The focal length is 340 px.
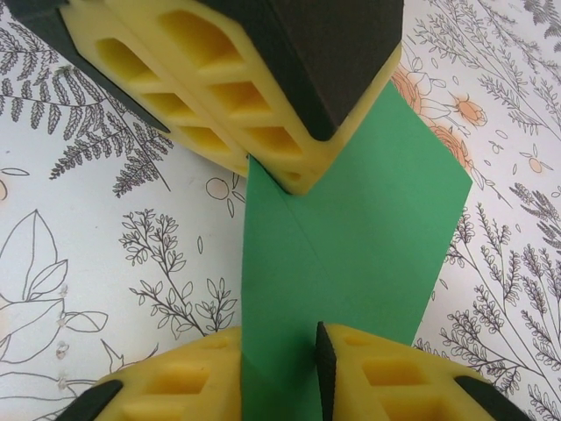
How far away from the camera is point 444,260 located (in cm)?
14.3

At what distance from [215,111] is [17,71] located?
98 millimetres

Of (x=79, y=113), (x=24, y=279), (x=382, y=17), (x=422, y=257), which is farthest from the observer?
(x=422, y=257)

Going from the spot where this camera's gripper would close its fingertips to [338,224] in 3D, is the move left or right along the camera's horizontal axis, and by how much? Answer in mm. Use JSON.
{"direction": "right", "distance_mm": 18}

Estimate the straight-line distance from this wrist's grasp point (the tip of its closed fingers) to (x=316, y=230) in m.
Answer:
0.035

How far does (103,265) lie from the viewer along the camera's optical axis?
0.100 m

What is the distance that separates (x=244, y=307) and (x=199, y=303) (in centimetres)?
2.6

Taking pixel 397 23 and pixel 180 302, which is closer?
pixel 397 23

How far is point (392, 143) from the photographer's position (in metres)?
0.143

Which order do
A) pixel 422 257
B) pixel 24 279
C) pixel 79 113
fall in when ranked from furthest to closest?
pixel 422 257
pixel 79 113
pixel 24 279

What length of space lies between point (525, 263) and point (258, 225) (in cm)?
14.0

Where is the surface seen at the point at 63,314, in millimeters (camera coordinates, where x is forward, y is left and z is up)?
(93, 60, -28)

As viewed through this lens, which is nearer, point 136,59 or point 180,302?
point 136,59

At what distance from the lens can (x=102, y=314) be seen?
0.096m

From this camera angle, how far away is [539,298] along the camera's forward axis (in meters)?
0.154

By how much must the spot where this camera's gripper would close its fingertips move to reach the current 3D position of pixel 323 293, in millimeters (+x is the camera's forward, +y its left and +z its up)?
(13, -11, 10)

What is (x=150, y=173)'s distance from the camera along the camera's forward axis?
4.54 inches

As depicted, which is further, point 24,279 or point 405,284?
point 405,284

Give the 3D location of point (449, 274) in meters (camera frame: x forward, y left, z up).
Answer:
(0.141, -0.069, -0.027)

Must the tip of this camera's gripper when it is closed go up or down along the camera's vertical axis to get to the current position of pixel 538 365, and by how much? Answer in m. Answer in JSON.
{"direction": "down", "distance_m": 0.028}

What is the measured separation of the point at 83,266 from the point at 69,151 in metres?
0.038

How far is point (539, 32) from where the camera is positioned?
9.94 inches

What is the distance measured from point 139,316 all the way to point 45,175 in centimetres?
5.2

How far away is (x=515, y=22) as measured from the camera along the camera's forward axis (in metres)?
0.246

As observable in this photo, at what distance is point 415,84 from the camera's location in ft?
0.593

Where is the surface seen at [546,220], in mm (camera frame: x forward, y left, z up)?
(175, -137, -5)
